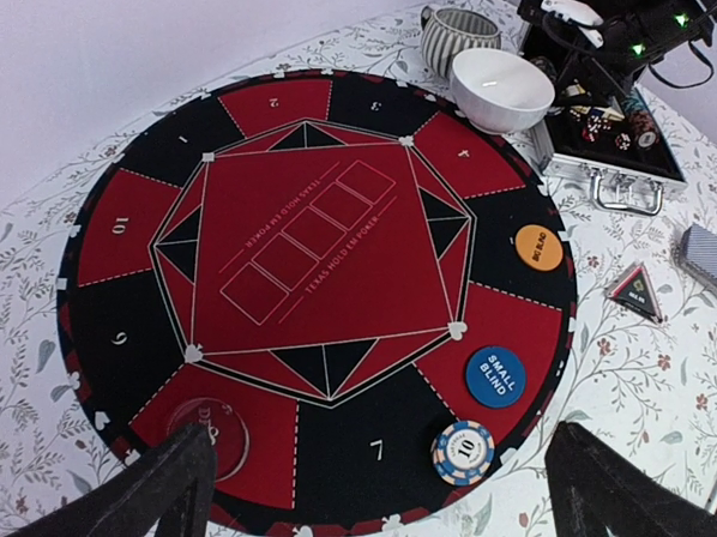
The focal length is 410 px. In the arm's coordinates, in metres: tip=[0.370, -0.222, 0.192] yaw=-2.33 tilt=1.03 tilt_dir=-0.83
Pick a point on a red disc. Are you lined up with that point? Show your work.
Red disc: pixel (228, 432)
Spot straight below the gripper: (350, 471)
Error right in the picture ~ -0.084 m
Error up in the picture ~ 0.021 m
Picture right, in the arm's axes = (cos(yaw), sin(yaw)) = (cos(-2.33), sin(-2.33)) = (-0.688, -0.725)
Picture up, in the arm's axes = (-sin(yaw), cos(yaw)) = (0.725, -0.688)
Move = error right * picture right + error up * picture up = -0.084 * (-0.688, -0.725) + 0.021 * (0.725, -0.688) = (0.073, 0.046) m
New position = tip + move = (0.370, -0.222) + (0.073, 0.046) = (0.443, -0.176) m
Length of the move = sqrt(0.073**2 + 0.046**2) = 0.086 m
Lined up (within 0.02 m)? 0.086 >= 0.02, so no
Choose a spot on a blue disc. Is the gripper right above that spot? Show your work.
Blue disc: pixel (496, 380)
Spot straight below the gripper: (350, 471)
Error right in the picture ~ 0.108 m
Error up in the picture ~ 0.064 m
Picture right, in the arm's axes = (cos(yaw), sin(yaw)) = (cos(-2.33), sin(-2.33)) = (-0.688, -0.725)
Picture up, in the arm's axes = (-sin(yaw), cos(yaw)) = (0.725, -0.688)
Move = error right * picture right + error up * picture up = 0.108 * (-0.688, -0.725) + 0.064 * (0.725, -0.688) = (-0.028, -0.122) m
New position = tip + move = (0.370, -0.222) + (-0.028, -0.122) = (0.342, -0.344) m
Length of the move = sqrt((-0.028)**2 + (-0.122)**2) = 0.125 m
Lined up (within 0.02 m)? 0.125 >= 0.02, so no
